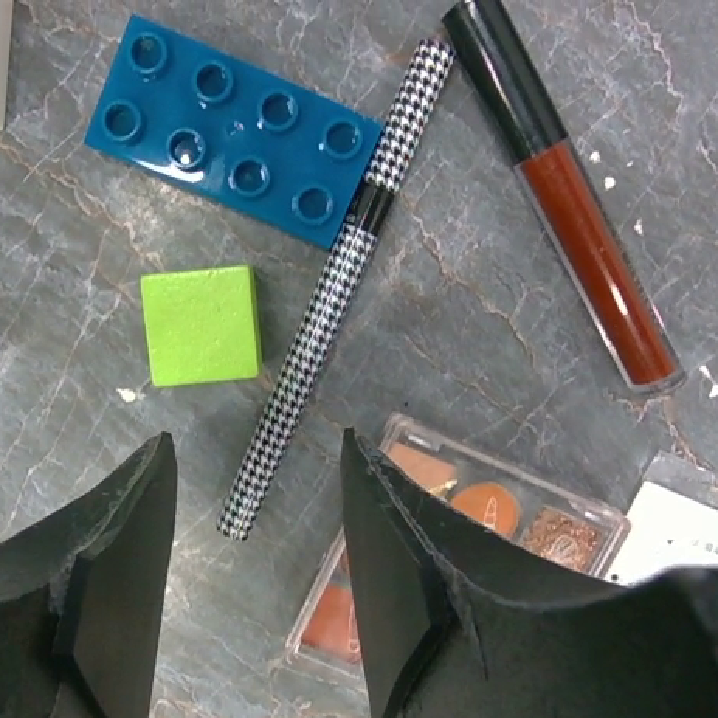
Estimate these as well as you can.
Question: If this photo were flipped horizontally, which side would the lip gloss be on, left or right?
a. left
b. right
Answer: a

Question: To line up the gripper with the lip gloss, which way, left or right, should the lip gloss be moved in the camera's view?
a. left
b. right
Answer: a

